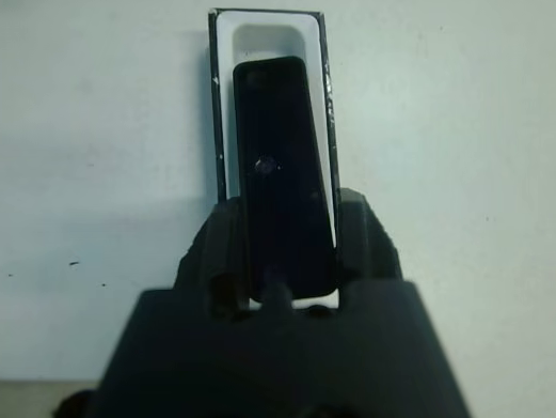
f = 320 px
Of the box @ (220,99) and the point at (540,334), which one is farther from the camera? The point at (540,334) sits farther back.
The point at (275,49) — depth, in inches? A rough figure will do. It's about 6 inches away.
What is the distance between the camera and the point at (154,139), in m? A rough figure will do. Maybe 0.15 meters.
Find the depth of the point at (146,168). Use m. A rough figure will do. 0.15 meters.
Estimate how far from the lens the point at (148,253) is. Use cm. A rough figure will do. It's about 14 centimeters away.
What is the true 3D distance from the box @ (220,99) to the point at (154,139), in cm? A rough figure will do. My estimate is 4 centimeters.
